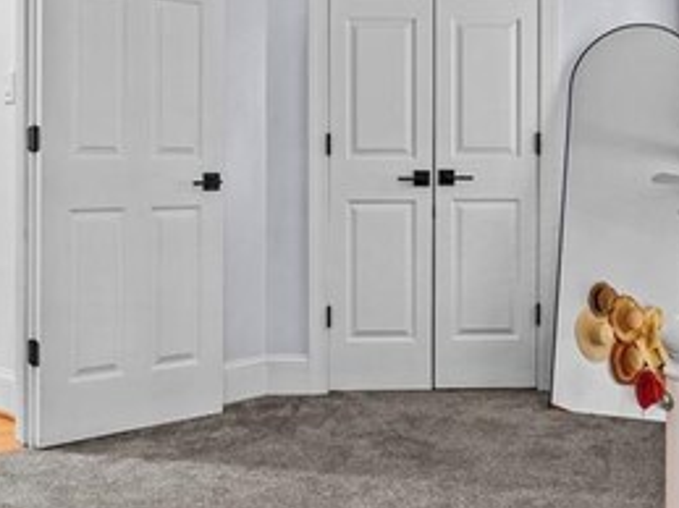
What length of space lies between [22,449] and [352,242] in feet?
5.76

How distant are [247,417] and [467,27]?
6.66 feet

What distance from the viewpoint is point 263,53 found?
15.9 feet

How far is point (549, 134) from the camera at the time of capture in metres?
4.95

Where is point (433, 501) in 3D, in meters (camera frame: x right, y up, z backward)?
(0.29, -0.75, -3.25)

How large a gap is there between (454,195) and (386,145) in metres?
0.39

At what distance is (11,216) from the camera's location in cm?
462

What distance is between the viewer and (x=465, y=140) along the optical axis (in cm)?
497

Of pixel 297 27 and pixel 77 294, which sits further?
pixel 297 27

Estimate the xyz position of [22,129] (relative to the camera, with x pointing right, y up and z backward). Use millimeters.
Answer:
(-1168, 458, -4025)

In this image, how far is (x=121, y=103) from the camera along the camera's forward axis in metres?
4.19

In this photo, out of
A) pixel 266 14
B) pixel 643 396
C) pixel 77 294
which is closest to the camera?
pixel 643 396

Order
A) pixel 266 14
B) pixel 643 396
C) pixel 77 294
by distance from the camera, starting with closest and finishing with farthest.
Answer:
pixel 643 396 < pixel 77 294 < pixel 266 14

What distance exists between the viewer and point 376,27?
195 inches

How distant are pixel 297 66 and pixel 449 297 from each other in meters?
1.26

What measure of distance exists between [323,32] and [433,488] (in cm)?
234

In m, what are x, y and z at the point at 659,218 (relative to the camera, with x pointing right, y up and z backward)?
(1.31, 0.14, -4.43)

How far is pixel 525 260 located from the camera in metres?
5.00

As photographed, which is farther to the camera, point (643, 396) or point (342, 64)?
point (342, 64)

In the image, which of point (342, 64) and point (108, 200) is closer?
point (108, 200)

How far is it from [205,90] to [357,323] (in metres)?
1.29

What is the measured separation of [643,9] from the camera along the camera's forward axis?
491cm

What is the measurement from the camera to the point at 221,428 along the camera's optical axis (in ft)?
13.9
